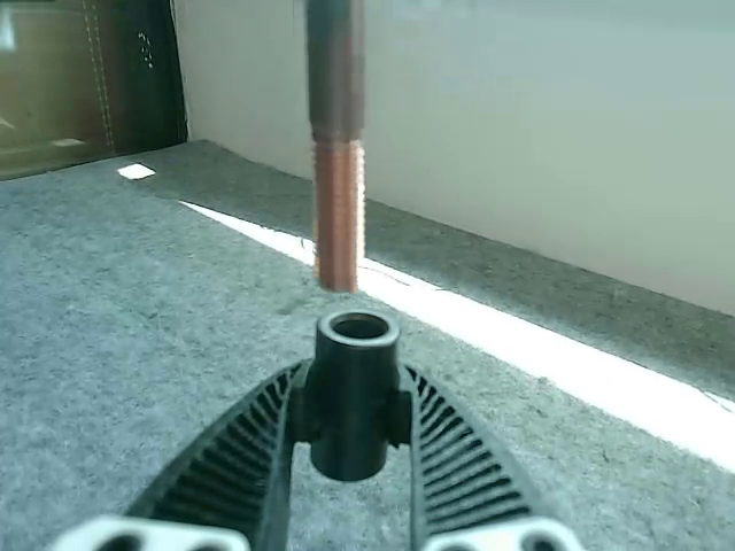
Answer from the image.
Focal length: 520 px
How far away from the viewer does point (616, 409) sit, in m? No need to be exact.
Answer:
I'd say 0.31m.
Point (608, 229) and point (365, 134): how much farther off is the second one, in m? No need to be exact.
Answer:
Point (365, 134) is farther by 0.12m.
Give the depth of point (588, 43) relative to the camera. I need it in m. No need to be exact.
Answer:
0.41m from the camera.
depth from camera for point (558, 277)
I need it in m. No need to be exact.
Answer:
About 0.46m.
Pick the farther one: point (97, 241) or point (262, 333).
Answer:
My answer is point (97, 241).
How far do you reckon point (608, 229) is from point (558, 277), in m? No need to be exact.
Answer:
Around 0.06m.
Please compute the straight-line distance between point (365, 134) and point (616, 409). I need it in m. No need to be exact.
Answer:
My estimate is 0.38m.
